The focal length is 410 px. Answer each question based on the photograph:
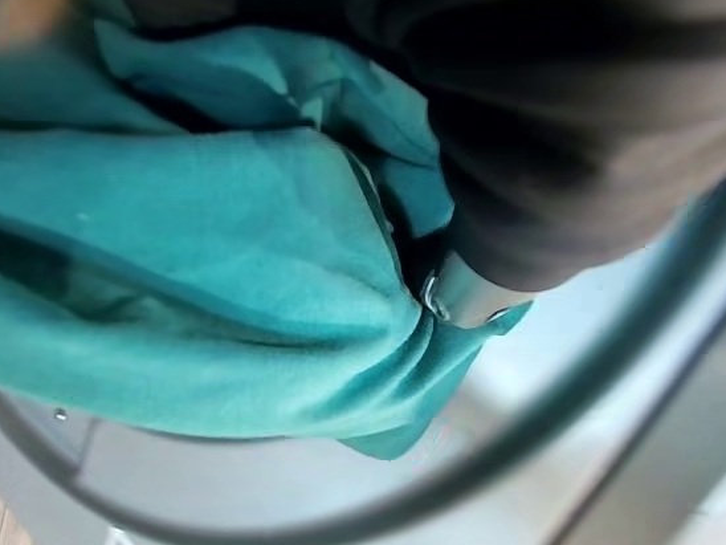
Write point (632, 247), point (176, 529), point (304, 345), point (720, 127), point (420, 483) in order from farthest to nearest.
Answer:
1. point (176, 529)
2. point (420, 483)
3. point (304, 345)
4. point (632, 247)
5. point (720, 127)

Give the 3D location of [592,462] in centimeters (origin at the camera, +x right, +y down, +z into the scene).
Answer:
(7.0, 5.8, 12.5)

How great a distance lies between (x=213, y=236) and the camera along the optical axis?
0.311 ft

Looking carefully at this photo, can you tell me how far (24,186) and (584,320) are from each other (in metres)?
0.15

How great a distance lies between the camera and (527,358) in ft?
0.42

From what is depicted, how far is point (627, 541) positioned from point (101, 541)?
0.821ft

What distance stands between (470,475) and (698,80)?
0.13 m

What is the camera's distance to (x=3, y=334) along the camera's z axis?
0.09 metres

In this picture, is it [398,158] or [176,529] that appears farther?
[176,529]

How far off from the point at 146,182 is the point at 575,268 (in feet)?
0.30

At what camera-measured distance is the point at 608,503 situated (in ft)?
0.41

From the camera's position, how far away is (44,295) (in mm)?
96

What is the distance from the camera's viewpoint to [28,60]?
102mm

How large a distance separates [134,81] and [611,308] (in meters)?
0.14

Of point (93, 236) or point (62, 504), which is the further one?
point (62, 504)

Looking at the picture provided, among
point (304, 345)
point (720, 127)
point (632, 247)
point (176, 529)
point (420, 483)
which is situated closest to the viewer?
point (720, 127)

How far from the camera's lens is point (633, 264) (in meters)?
0.12

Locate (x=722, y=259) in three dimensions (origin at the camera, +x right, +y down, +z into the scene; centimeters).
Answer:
(9.3, -0.3, 10.9)

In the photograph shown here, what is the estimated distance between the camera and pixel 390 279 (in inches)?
3.96

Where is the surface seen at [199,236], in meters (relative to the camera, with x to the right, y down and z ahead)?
(-0.037, -0.008, 0.095)

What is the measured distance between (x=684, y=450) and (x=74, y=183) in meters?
0.17

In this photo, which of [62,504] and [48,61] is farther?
[62,504]

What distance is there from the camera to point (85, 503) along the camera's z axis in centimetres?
22.0
